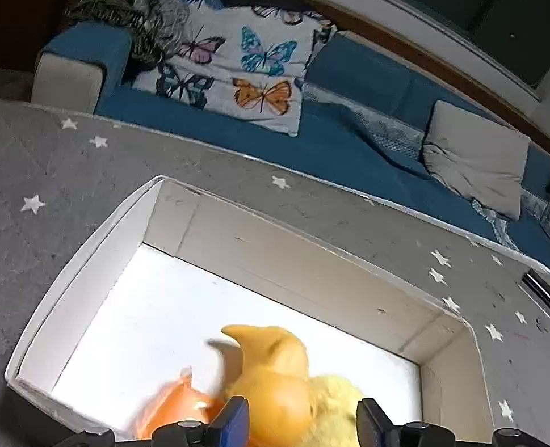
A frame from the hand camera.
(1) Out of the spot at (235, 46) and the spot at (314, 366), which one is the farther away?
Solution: the spot at (235, 46)
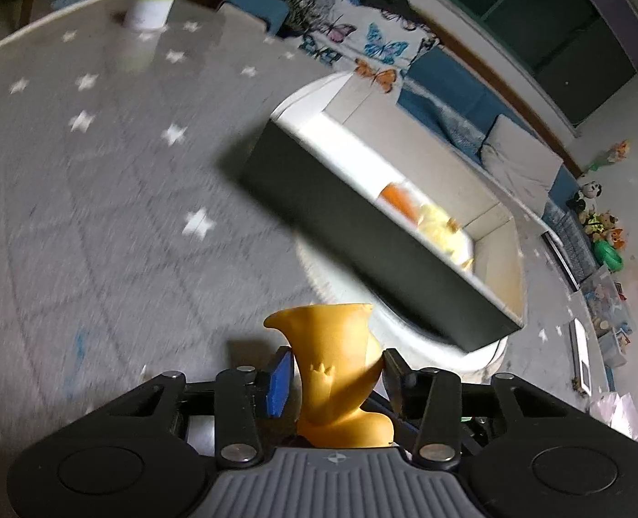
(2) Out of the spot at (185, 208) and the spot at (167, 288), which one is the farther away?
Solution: the spot at (185, 208)
